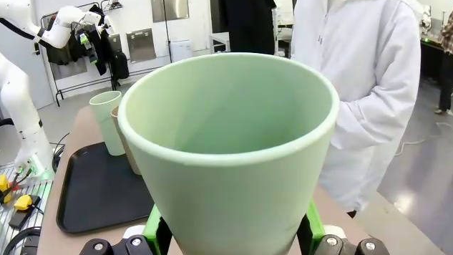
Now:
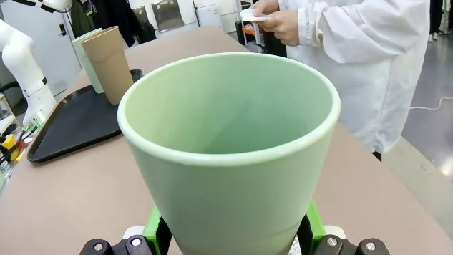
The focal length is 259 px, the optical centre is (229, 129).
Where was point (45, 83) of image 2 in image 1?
[41, 126]
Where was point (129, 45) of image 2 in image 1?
[100, 73]
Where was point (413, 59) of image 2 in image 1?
[394, 141]
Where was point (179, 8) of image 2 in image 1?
[153, 41]
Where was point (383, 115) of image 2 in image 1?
[365, 184]
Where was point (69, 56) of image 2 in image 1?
[40, 77]
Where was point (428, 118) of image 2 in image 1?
[390, 164]
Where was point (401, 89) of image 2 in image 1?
[380, 164]
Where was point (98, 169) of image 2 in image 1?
hidden
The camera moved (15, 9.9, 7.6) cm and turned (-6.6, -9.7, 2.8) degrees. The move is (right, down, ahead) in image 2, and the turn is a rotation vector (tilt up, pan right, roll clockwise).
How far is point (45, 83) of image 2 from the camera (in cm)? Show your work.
In image 1: (41, 126)
Lens distortion: too large to triangulate
Estimated depth ≈ 81.5 cm
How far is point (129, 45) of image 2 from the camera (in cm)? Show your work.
In image 1: (100, 73)
Lens distortion: too large to triangulate
Estimated depth ≈ 362.6 cm
